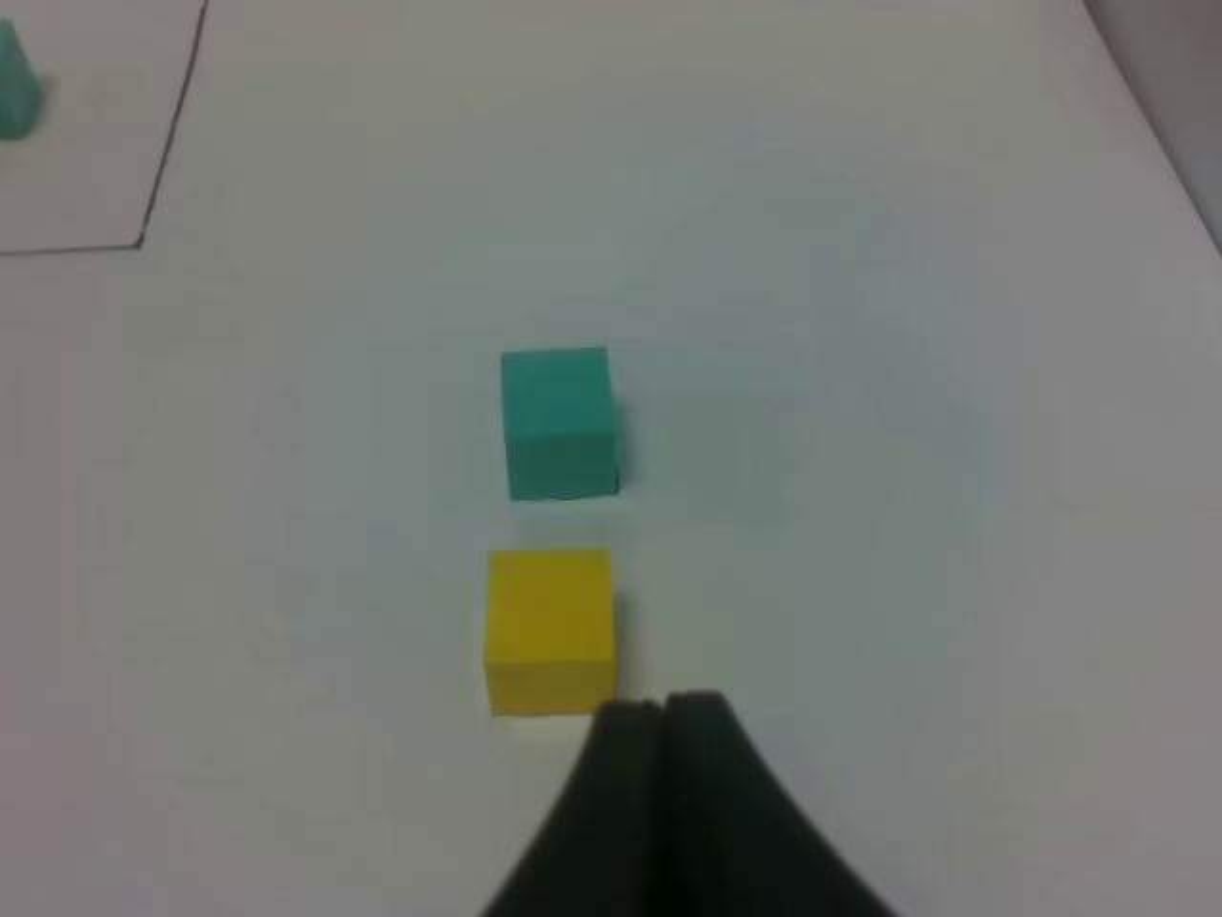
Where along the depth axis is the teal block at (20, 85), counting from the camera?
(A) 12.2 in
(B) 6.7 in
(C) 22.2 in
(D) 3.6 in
C
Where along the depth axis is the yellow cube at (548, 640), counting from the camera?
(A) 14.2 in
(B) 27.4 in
A
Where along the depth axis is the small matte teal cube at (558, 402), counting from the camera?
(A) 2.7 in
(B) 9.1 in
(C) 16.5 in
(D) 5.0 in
C
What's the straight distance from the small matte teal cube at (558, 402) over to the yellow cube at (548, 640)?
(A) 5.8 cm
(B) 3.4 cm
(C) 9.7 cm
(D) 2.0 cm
C
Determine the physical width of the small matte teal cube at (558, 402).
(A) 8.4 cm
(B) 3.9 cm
B
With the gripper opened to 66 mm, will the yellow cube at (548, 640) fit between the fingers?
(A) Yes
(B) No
A
